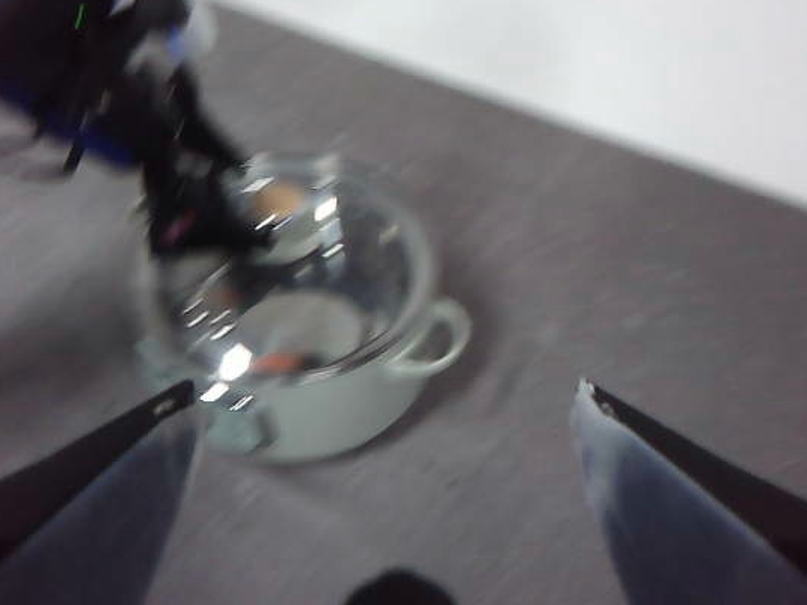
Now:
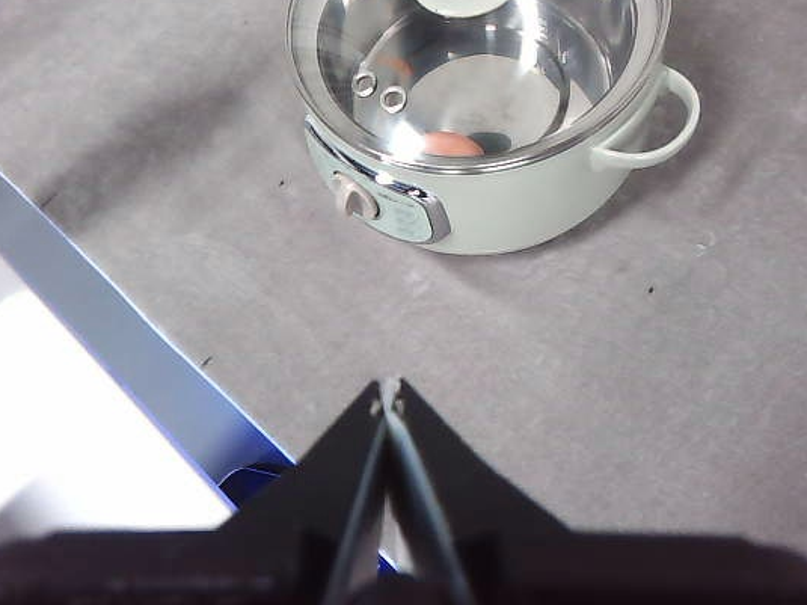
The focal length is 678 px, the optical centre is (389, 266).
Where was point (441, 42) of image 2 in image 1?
[260, 283]
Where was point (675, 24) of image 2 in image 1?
[450, 269]
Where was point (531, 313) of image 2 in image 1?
[352, 515]
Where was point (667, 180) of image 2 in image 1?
[457, 390]
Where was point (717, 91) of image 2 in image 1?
[485, 319]
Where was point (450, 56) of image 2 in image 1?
[270, 294]
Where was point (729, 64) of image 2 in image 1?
[492, 298]
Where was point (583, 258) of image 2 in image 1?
[393, 461]
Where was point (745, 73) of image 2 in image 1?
[505, 305]
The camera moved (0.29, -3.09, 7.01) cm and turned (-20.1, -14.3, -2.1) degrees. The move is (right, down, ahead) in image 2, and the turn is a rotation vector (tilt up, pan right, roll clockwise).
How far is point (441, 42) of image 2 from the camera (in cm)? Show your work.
Match in image 1: (260, 283)
Lens distortion: small
Without the rotation = (260, 283) rotated by (20.1, 14.3, 2.1) degrees = (434, 36)
Parallax in x = 434 − 441 = -7 px, too small to triangulate
Depth ≈ 54.9 cm
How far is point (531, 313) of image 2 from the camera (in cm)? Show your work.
Match in image 1: (352, 515)
Lens distortion: small
Without the rotation = (352, 515) rotated by (20.1, 14.3, 2.1) degrees = (517, 269)
Parallax in y = 269 − 313 = -44 px
Pixels from centre = 269 − 266 = 3 px
Depth = (focal length × move down − pixels from centre × move ahead) ÷ parallax = (678 × (-3.09) − 3 × 7.01) ÷ (-44) = (-2095.02 − 21.03) ÷ (-44) = -2116.05 ÷ (-44) = 48.1 cm
